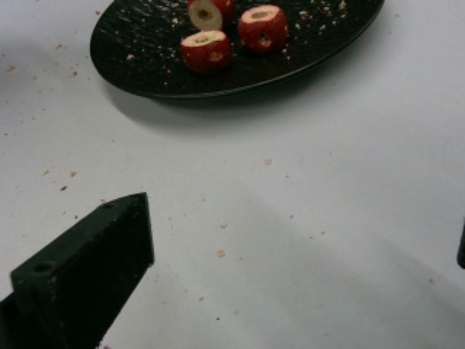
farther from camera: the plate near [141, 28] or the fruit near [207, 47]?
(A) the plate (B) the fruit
(A) the plate
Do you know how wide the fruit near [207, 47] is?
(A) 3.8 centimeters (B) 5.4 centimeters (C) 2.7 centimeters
(C) 2.7 centimeters
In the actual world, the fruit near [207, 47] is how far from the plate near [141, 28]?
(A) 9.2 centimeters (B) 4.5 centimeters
(A) 9.2 centimeters
